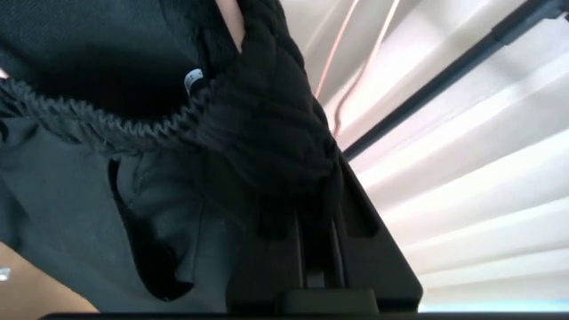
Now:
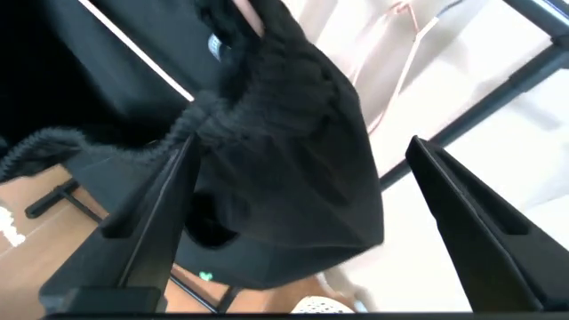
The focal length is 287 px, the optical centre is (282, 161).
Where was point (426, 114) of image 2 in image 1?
[400, 70]
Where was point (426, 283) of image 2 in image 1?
[398, 234]
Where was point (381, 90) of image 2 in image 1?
[355, 46]
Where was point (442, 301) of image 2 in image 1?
[412, 250]
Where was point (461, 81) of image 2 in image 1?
[437, 34]
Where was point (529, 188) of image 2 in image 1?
[496, 142]
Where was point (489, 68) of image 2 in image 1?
[465, 20]
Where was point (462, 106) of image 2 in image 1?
[437, 61]
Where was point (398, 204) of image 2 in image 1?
[373, 163]
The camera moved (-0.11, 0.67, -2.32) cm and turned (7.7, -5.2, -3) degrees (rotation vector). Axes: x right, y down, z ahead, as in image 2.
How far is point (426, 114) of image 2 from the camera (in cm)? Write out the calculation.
Match in image 1: (400, 70)
Lens distortion: small
Corrected for the turn = (400, 70) rotated by (-7.7, 5.2, 3) degrees = (431, 115)
Parallax in x = 431 - 426 = 5 px, too small to triangulate
Estimated depth ≈ 62.3 cm
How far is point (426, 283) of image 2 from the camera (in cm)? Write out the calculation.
Match in image 1: (398, 234)
Lens distortion: small
Corrected for the turn = (398, 234) rotated by (-7.7, 5.2, 3) degrees = (431, 288)
Parallax in x = 431 - 426 = 5 px, too small to triangulate
Estimated depth ≈ 95.2 cm
